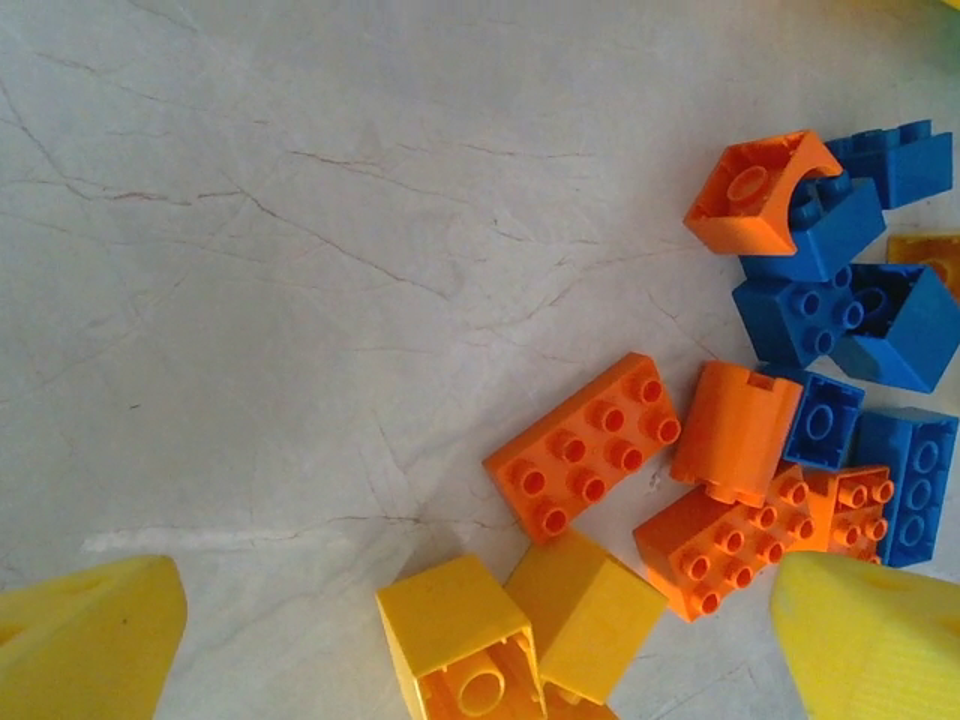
how far the long orange brick at x=585, y=446 from the loose legos at x=818, y=300
Give it in inches. A rough figure will do.
4 inches.
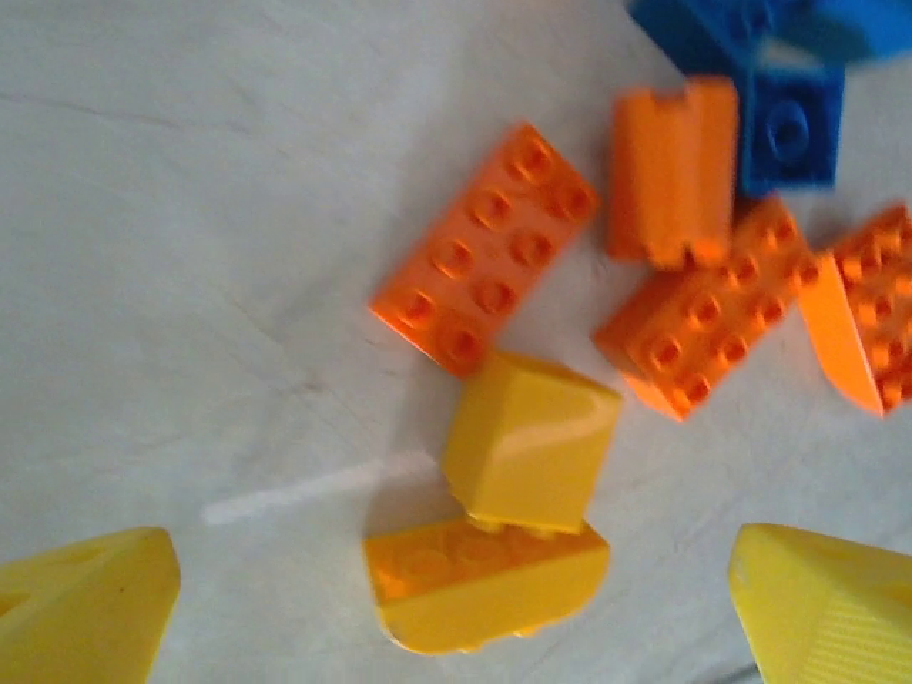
how far the rounded yellow brick at x=485, y=582 from the orange eight-stud brick at x=485, y=250
Give it in inches. A rough figure will do.
3 inches.
